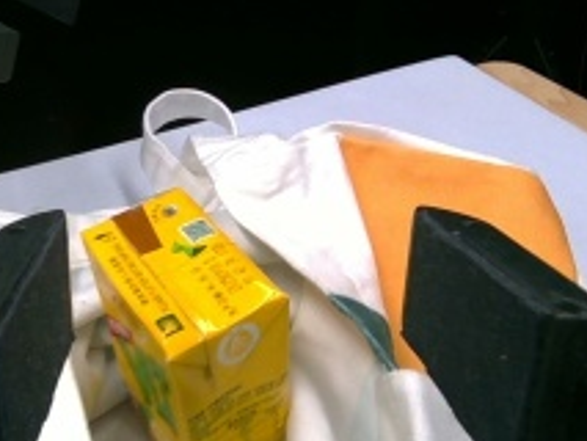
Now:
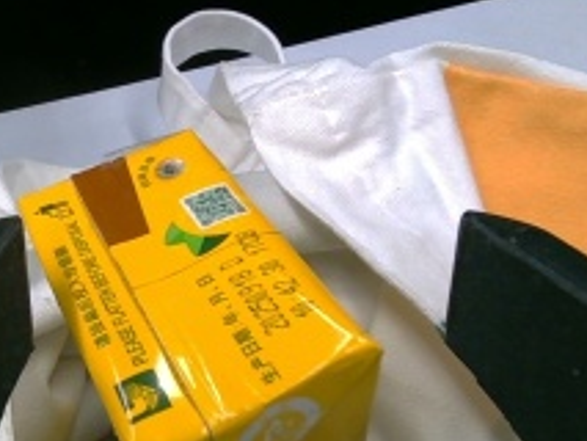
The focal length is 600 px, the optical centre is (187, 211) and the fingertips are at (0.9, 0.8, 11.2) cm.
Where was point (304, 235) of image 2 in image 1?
[254, 252]
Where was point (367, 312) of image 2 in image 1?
[296, 297]
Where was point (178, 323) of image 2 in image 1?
[183, 291]
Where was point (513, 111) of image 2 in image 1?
[385, 166]
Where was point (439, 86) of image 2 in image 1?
[336, 151]
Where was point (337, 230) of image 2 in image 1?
[274, 247]
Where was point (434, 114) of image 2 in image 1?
[333, 169]
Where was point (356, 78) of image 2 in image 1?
[282, 148]
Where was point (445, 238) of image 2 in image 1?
[340, 249]
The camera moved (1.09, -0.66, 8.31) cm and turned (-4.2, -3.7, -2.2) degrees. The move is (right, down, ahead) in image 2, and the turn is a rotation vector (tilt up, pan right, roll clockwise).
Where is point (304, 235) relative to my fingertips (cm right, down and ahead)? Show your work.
In image 1: (254, 252)
Lens distortion: small
With the camera's turn undone = (254, 252) rotated by (4.2, 3.7, 2.2) degrees = (293, 211)
Shift in y = 211 − 235 = -24 px
Pixels from centre = 211 − 211 = 0 px
Depth = (focal length × move down − pixels from centre × move ahead) ÷ shift = (600 × (-0.66) − 0 × 8.31) ÷ (-24) = (-396 − 0) ÷ (-24) = -396 ÷ (-24) = 16.5 cm
Right of the camera = (x − centre x) × depth ÷ focal length = (304 − 187) × 16.5 ÷ 600 = 3.2 cm
Down from the camera = (y − centre y) × depth ÷ focal length = (235 − 211) × 16.5 ÷ 600 = 0.7 cm
From the fingertips = (right, down, depth) − fingertips = (3.2, 0.7, 16.5) − (0.9, 0.8, 11.2) = (2.3, -0.1, 5.3) cm
Between the fingers? no
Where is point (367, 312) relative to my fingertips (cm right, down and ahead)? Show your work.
In image 1: (296, 297)
Lens distortion: small
With the camera's turn undone = (296, 297) rotated by (4.2, 3.7, 2.2) degrees = (333, 258)
Shift in y = 258 − 312 = -54 px
Pixels from centre = 258 − 211 = 47 px
Depth = (focal length × move down − pixels from centre × move ahead) ÷ shift = (600 × (-0.66) − 47 × 8.31) ÷ (-54) = (-396 − 390.57) ÷ (-54) = -786.57 ÷ (-54) = 14.6 cm
Right of the camera = (x − centre x) × depth ÷ focal length = (367 − 187) × 14.6 ÷ 600 = 4.4 cm
Down from the camera = (y − centre y) × depth ÷ focal length = (312 − 211) × 14.6 ÷ 600 = 2.5 cm
From the fingertips = (right, down, depth) − fingertips = (4.4, 2.5, 14.6) − (0.9, 0.8, 11.2) = (3.5, 1.7, 3.4) cm
Between the fingers? no
